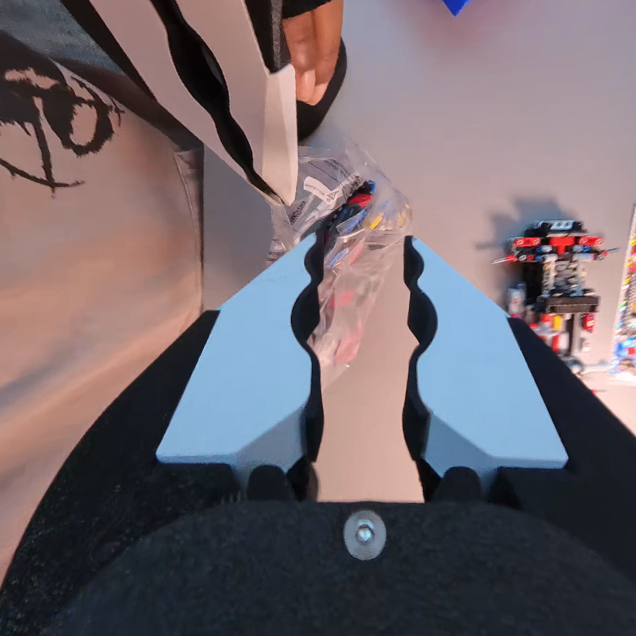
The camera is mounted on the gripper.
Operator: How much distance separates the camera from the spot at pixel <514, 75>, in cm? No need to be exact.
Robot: 32cm.
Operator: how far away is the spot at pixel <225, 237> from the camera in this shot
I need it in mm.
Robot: 396mm.
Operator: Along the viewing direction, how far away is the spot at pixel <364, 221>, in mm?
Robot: 201mm.
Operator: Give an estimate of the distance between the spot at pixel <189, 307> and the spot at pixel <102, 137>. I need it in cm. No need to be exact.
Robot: 17cm.
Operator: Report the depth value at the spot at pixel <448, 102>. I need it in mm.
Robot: 334mm.
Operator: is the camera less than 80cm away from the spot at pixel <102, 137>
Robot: Yes.
